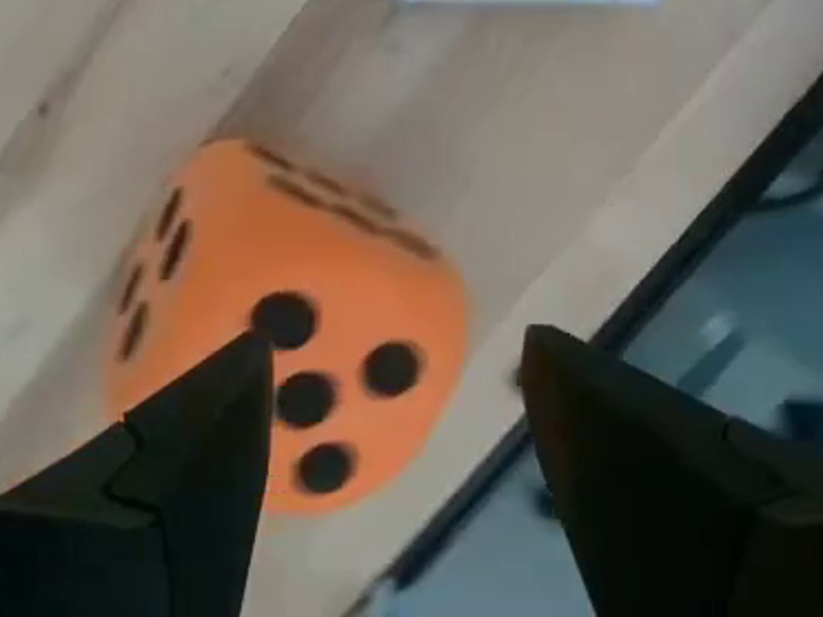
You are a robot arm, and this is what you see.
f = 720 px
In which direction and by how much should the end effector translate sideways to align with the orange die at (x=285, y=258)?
Left: 2.0 cm
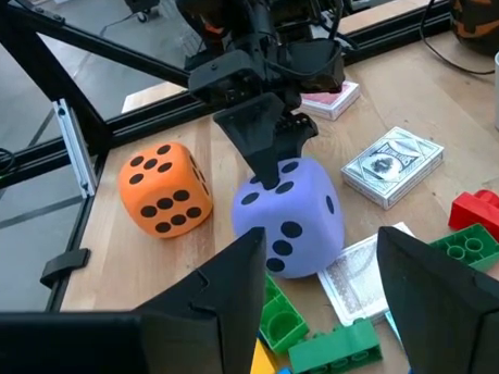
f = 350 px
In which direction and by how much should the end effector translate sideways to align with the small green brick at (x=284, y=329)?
Left: 1.4 cm
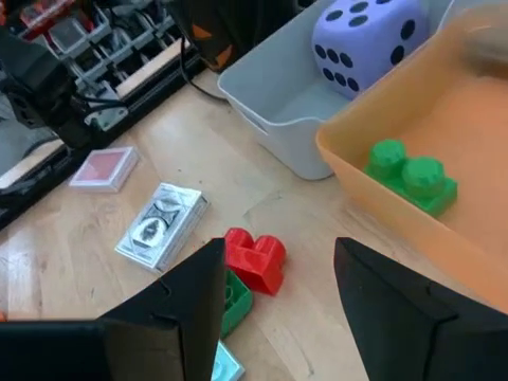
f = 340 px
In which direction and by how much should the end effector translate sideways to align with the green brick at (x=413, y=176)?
Right: 10.3 cm
